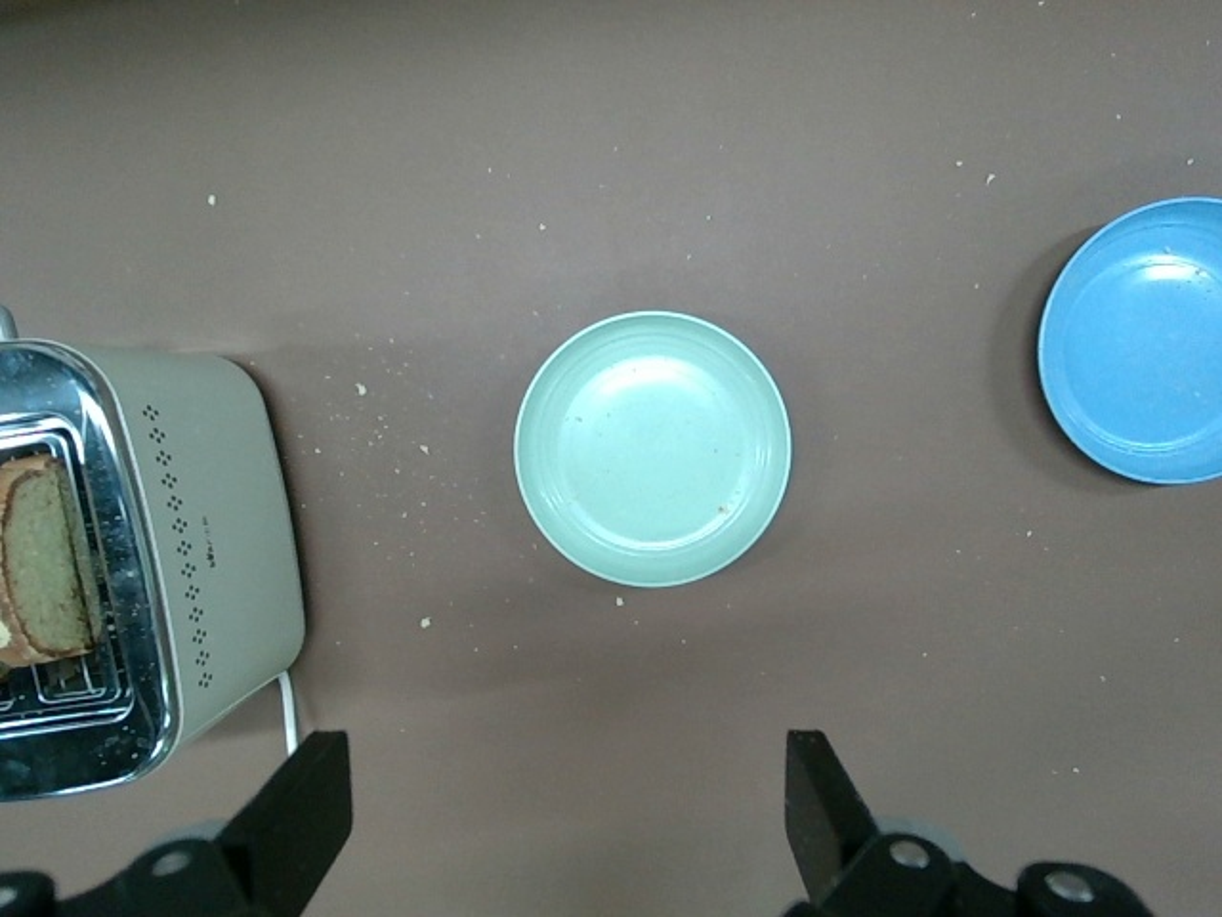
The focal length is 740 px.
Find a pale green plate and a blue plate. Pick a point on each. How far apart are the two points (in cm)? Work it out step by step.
Pale green plate: at (652, 447), depth ≈ 54.3 cm
Blue plate: at (1140, 342), depth ≈ 52.2 cm
Offset across the image ≈ 35.6 cm
Depth offset = 54.3 - 52.2 = 2.1 cm
Distance = √(offset across the image² + depth offset²) = √(35.6² + 2.1²) = 35.7 cm
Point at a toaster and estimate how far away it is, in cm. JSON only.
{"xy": [201, 526], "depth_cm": 43.8}
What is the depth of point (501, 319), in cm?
54.3
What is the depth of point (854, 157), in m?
0.525
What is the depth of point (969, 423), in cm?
54.1
